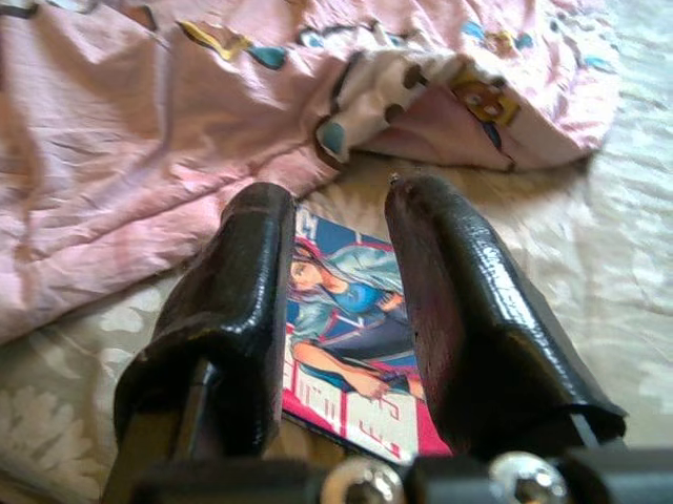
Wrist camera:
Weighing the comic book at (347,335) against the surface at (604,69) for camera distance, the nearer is the comic book at (347,335).
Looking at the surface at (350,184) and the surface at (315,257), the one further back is the surface at (350,184).
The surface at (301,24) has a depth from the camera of 490 millimetres.
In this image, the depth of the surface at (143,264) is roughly 274 millimetres.
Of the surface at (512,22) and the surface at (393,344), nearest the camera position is the surface at (393,344).
